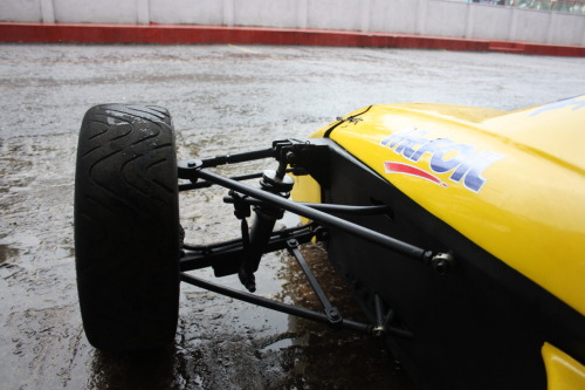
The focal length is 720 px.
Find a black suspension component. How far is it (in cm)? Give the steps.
Position in the image: (265, 221)
Endpoints: (245, 286), (284, 155)
Apparent span = √((284 − 245)² + (286 − 155)²) = 137 px
True span ≈ 31.2 cm
Depth = focal length × true span / apparent span = 720 × 31.2 / 137 = 164.0 cm
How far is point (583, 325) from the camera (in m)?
1.094
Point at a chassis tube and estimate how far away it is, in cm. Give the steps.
Position in the image: (319, 216)
Endpoints: (193, 171), (429, 258)
Apparent span = √((429 − 193)² + (258 − 171)²) = 252 px
True span ≈ 49.2 cm
Depth = focal length × true span / apparent span = 720 × 49.2 / 252 = 140.6 cm
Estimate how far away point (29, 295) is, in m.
1.822
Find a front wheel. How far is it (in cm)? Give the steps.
Position in the image: (126, 226)
Endpoints: (124, 104), (129, 348)
Apparent span = √((129 − 124)² + (348 − 104)²) = 244 px
True span ≈ 46.5 cm
Depth = focal length × true span / apparent span = 720 × 46.5 / 244 = 137.2 cm
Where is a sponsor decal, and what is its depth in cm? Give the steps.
Position in the image: (439, 158)
Endpoints: (380, 144), (503, 157)
Apparent span = √((503 − 380)² + (157 − 144)²) = 124 px
True span ≈ 24.5 cm
Depth = focal length × true span / apparent span = 720 × 24.5 / 124 = 142.3 cm
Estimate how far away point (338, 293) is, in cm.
190.5
